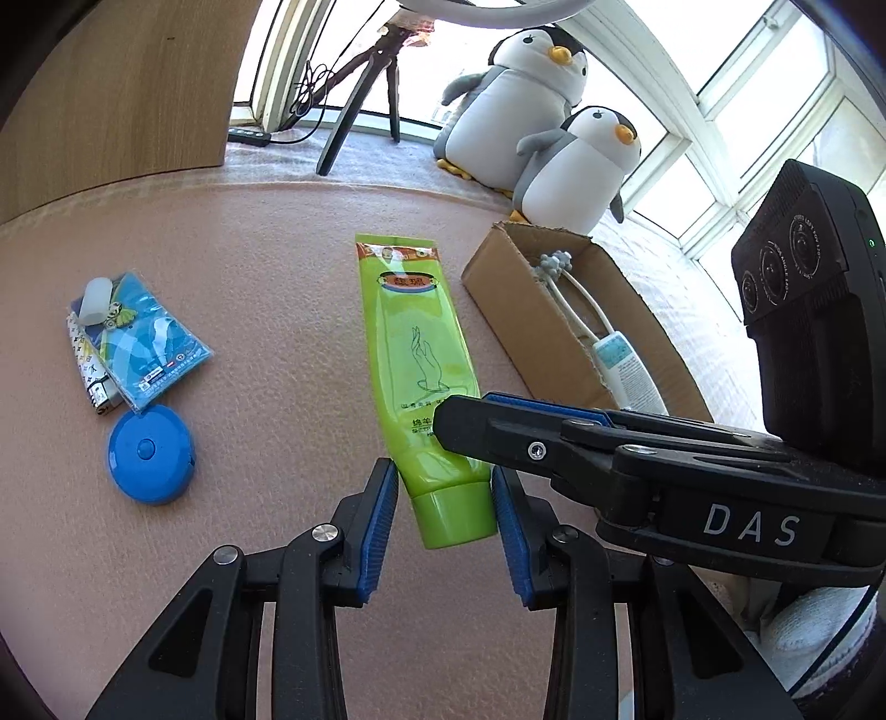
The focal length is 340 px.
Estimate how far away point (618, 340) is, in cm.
26.5
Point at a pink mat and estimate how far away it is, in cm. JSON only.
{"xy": [266, 266], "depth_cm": 21.0}
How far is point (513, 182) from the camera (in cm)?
43.2
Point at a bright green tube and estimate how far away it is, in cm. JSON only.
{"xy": [416, 343], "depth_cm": 14.1}
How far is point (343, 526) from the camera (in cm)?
8.2
